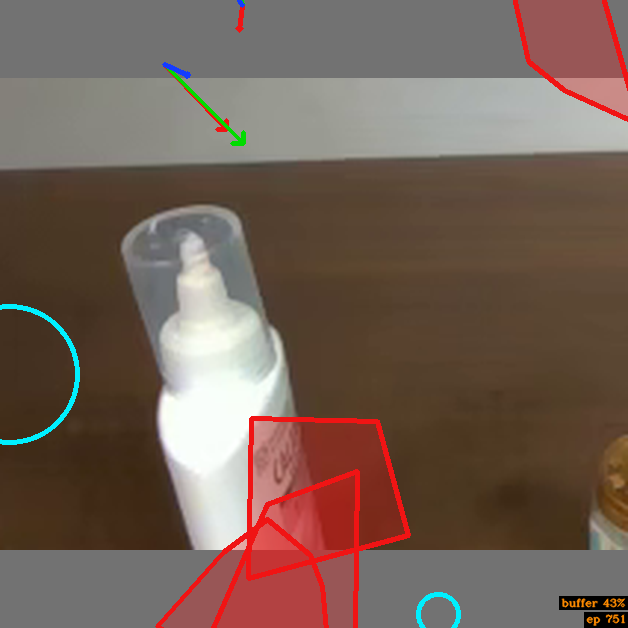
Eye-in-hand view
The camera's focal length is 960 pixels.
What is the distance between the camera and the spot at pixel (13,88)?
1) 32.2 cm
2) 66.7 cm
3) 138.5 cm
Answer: 2
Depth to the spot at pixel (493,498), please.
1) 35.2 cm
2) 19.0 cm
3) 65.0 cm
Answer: 1
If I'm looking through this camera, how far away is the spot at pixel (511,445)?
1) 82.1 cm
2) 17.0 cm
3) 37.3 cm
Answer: 3
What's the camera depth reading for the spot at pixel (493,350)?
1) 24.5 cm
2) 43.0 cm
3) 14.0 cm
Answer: 2
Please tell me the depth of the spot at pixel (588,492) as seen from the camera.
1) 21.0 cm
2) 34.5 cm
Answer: 2
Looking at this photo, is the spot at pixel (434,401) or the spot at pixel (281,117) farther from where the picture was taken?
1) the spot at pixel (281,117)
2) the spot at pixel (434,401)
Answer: 1
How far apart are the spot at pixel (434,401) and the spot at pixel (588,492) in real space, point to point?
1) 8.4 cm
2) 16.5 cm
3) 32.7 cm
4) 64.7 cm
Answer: 1
